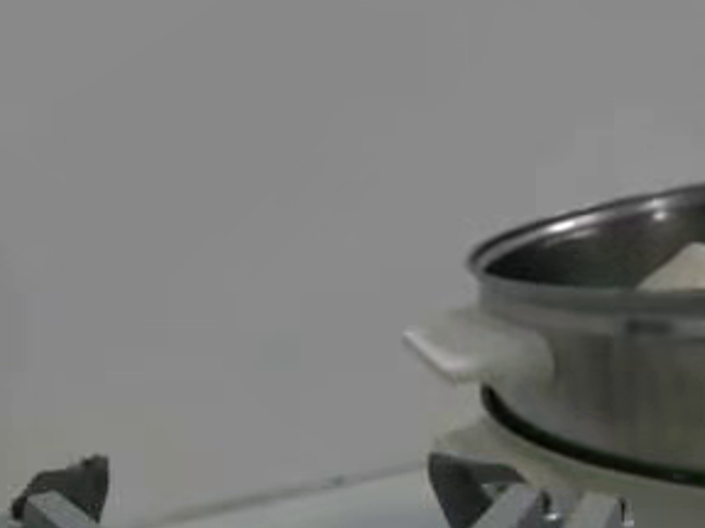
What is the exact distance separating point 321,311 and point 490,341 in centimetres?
34.5

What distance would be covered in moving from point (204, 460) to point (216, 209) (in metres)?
0.221

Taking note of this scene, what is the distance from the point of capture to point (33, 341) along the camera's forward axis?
649mm

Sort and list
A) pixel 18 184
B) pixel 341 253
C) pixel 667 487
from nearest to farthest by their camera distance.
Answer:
pixel 667 487
pixel 18 184
pixel 341 253

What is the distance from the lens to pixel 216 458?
0.694 metres

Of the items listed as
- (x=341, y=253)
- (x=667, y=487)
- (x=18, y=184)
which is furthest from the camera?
(x=341, y=253)

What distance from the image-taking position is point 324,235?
0.688 metres

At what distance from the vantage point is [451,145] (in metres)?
0.700

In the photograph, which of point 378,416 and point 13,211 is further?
point 378,416

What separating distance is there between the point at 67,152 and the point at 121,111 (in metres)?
0.056

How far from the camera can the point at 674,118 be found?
0.735 metres

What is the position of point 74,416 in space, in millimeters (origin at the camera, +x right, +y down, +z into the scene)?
(-240, 132, 664)

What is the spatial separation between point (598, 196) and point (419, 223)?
0.515ft

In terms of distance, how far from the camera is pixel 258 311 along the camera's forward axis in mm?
685

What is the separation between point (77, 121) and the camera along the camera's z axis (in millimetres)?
634

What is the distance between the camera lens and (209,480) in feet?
2.279

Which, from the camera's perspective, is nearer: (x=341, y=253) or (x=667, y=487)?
(x=667, y=487)

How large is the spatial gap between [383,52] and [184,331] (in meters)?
0.285

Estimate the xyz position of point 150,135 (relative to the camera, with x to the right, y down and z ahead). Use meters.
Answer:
(-0.167, -0.106, 0.647)

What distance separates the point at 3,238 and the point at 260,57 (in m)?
0.260

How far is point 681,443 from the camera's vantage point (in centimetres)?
31.4

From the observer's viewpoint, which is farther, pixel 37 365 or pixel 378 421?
pixel 378 421

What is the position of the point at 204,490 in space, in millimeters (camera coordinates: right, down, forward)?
(-132, 200, 694)
